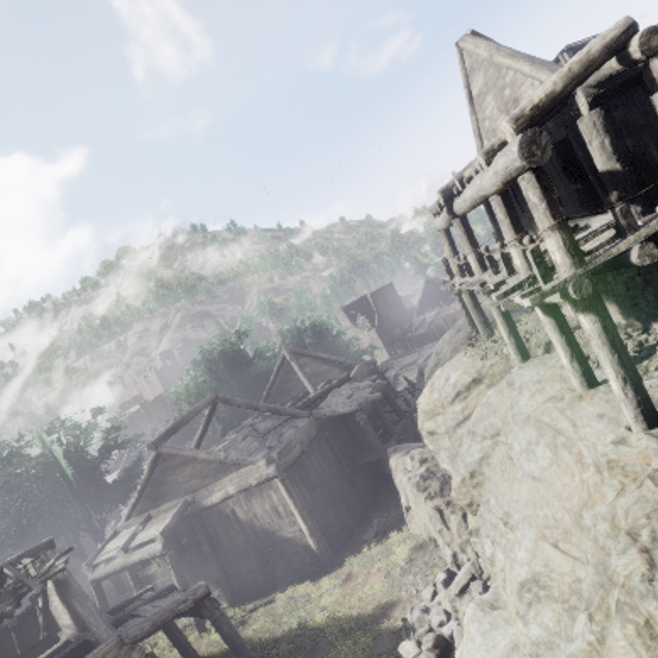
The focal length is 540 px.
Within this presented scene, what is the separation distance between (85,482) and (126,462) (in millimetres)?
23415

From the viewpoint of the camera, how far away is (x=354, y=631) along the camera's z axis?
16.5 m

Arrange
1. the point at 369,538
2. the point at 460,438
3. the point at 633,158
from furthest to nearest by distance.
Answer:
1. the point at 369,538
2. the point at 460,438
3. the point at 633,158

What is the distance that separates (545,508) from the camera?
32.0 feet

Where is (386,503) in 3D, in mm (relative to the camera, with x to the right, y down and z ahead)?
(2651, 7961, 25936)

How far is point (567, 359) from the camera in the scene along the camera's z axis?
10921mm

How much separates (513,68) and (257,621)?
20.0 meters

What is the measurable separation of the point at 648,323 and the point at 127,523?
23.0 metres

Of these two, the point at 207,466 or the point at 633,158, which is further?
the point at 207,466

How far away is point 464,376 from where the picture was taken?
712 inches

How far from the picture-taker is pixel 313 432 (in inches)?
1022

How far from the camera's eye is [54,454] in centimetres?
3242

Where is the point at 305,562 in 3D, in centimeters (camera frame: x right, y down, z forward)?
(-96, 922, 2254)

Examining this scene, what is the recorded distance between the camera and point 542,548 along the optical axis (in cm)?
927

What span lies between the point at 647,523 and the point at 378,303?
60.8m

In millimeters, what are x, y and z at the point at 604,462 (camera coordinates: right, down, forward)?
(4575, 2179, 9275)

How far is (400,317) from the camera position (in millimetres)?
68223

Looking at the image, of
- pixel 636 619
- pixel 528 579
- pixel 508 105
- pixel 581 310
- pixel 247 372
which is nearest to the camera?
pixel 636 619

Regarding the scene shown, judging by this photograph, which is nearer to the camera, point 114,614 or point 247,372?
point 114,614

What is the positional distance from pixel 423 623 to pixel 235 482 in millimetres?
10698

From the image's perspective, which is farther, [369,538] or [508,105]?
[369,538]

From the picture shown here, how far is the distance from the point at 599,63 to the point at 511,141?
176cm

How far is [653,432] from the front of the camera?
8.30 metres
